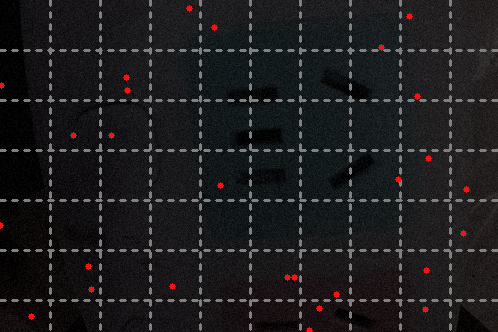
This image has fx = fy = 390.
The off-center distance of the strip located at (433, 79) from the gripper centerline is 2 centimeters right.
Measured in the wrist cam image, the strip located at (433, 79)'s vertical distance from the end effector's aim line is 7 centimeters up.
